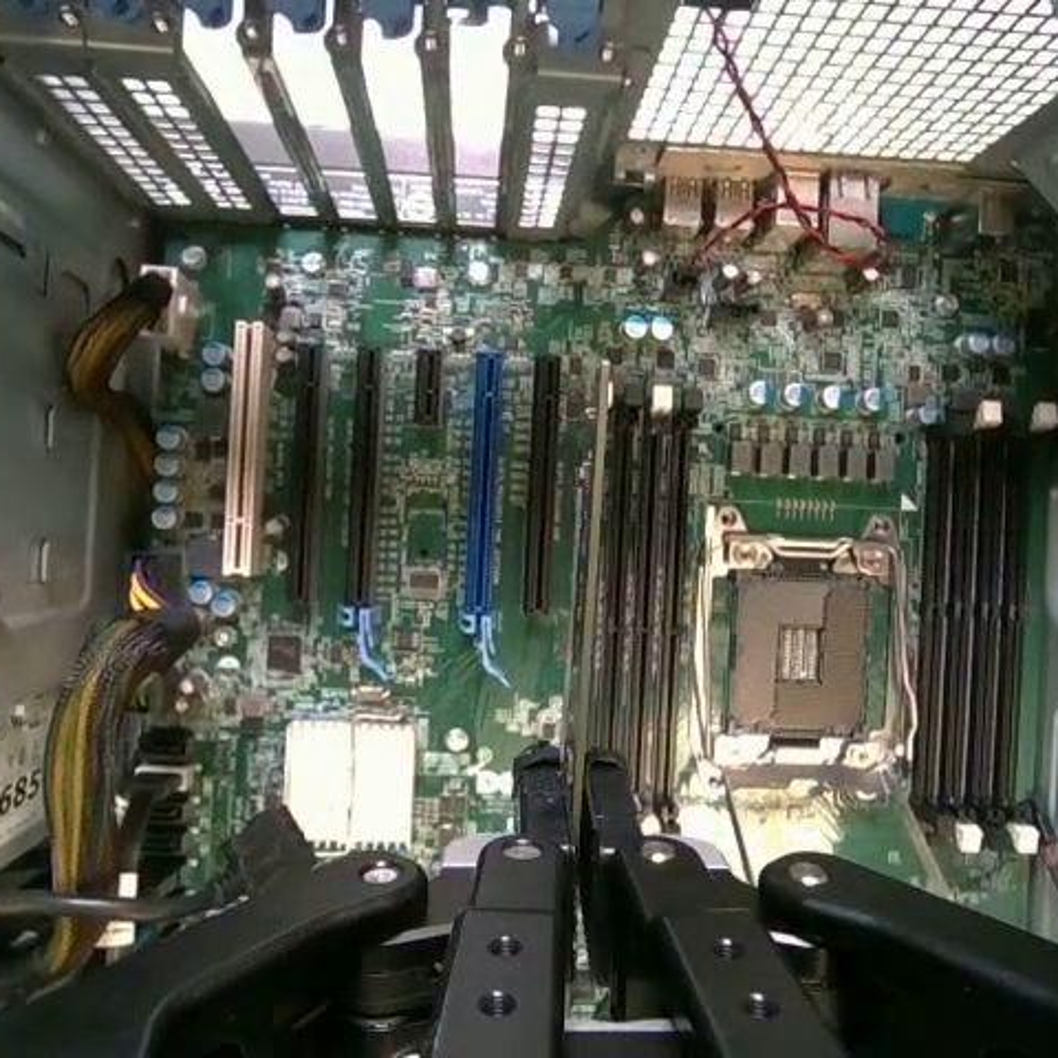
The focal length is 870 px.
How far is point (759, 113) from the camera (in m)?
0.250
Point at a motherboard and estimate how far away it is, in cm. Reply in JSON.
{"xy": [499, 497], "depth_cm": 30.8}
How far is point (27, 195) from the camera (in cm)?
22.6
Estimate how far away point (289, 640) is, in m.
0.305
